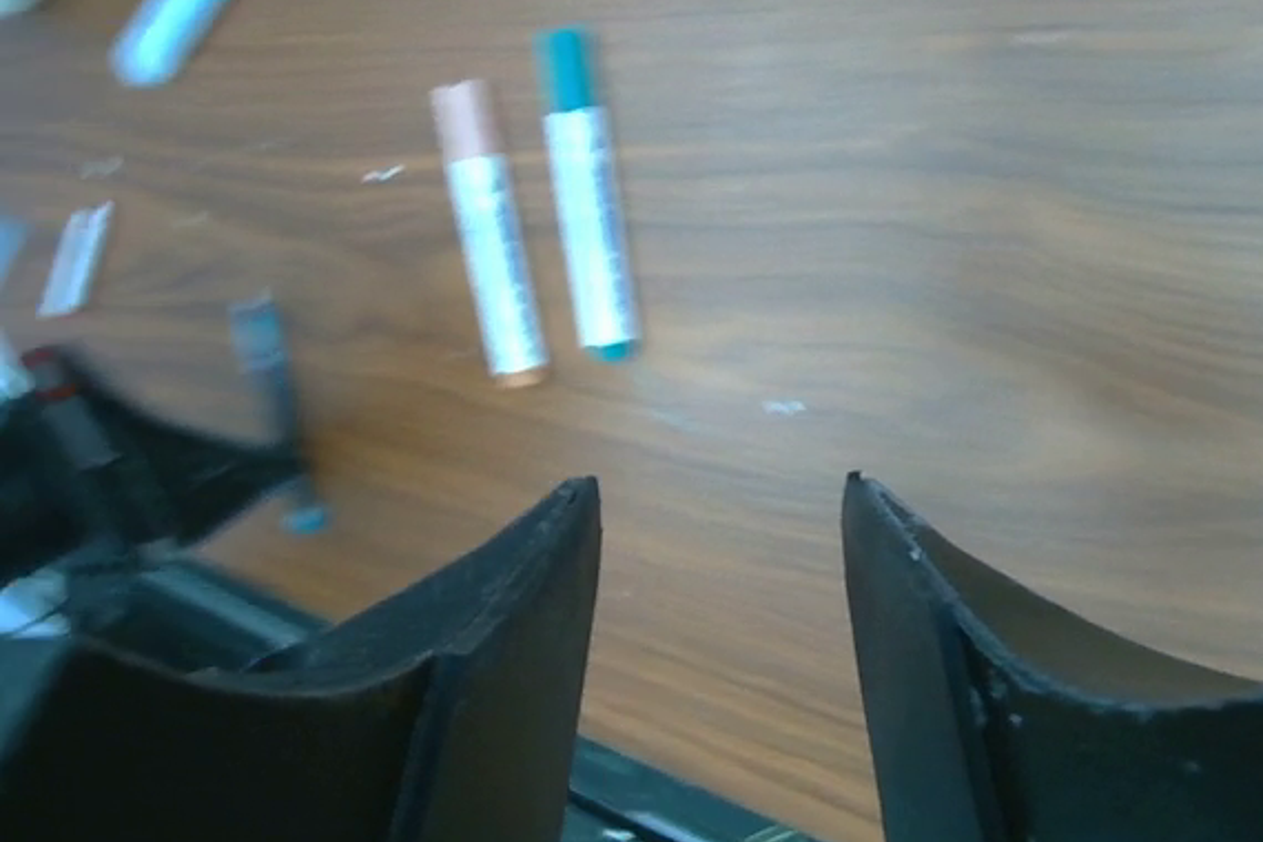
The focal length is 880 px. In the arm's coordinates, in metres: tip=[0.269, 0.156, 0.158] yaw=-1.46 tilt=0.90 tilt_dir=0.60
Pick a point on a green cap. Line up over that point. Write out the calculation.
Green cap: pixel (563, 47)
Where the gripper would land: (958, 400)
Gap right in the picture ≈ -0.141 m
Gap up in the picture ≈ 0.121 m
Picture right, in the arm's axes = (cos(yaw), sin(yaw)) = (cos(-1.46), sin(-1.46)) = (0.111, -0.994)
Picture up, in the arm's axes = (-sin(yaw), cos(yaw)) = (0.994, 0.111)
Move = gap right · picture right + gap up · picture up = -0.141 · (0.111, -0.994) + 0.121 · (0.994, 0.111) = (0.105, 0.154) m
New position = tip + move = (0.269, 0.156) + (0.105, 0.154) = (0.374, 0.310) m
Length of the move = √(0.105² + 0.154²) = 0.186 m
Lined up before moving (within 0.02 m)? 0.186 ≥ 0.02, so no
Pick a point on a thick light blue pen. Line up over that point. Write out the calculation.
Thick light blue pen: pixel (579, 136)
Where the gripper would land: (958, 400)
Gap right in the picture ≈ -0.136 m
Gap up in the picture ≈ 0.090 m
Picture right, in the arm's axes = (cos(yaw), sin(yaw)) = (cos(-1.46), sin(-1.46)) = (0.111, -0.994)
Picture up, in the arm's axes = (-sin(yaw), cos(yaw)) = (0.994, 0.111)
Move = gap right · picture right + gap up · picture up = -0.136 · (0.111, -0.994) + 0.090 · (0.994, 0.111) = (0.074, 0.145) m
New position = tip + move = (0.269, 0.156) + (0.074, 0.145) = (0.343, 0.301) m
Length of the move = √(0.074² + 0.145²) = 0.163 m
Lined up before moving (within 0.02 m)? 0.163 ≥ 0.02, so no
